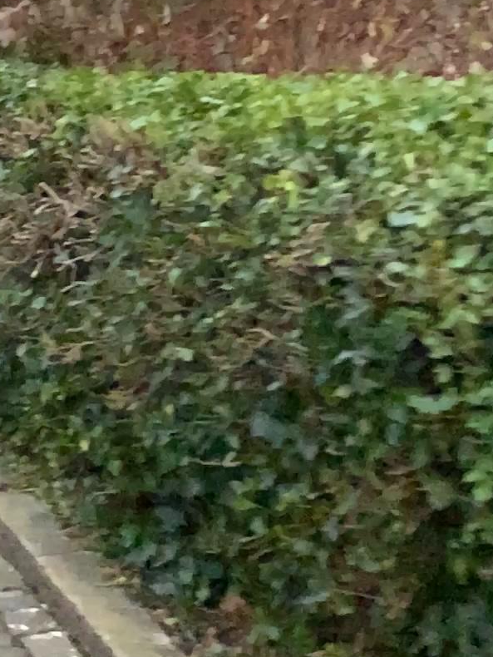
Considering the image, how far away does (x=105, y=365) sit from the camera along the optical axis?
3.77 m

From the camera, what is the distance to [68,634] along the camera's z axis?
140 inches

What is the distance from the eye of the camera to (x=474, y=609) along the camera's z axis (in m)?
2.58

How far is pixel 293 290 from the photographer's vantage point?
2975mm

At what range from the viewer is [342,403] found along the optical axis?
2.78m

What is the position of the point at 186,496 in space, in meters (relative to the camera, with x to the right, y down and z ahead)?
(-0.16, 0.44, 3.58)

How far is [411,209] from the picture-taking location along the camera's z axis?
2.69 m

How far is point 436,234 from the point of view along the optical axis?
259 cm

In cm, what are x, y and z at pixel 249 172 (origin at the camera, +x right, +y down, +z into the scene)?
(1, -39, 332)

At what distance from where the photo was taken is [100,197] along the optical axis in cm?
403

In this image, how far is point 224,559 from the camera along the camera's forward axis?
3.49 m

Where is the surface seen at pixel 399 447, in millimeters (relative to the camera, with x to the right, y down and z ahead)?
(295, 225, 2637)
